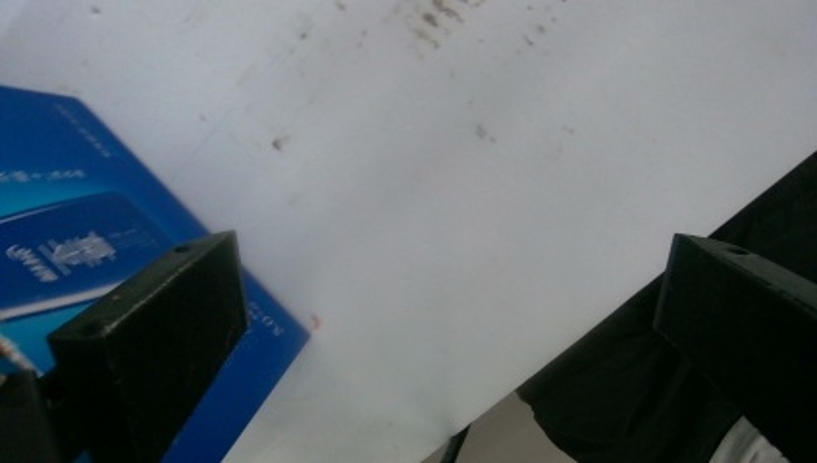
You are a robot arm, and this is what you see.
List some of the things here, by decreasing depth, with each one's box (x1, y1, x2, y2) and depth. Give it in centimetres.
black cloth: [518, 154, 817, 463]; 43.8 cm
blue box: [0, 87, 308, 461]; 22.4 cm

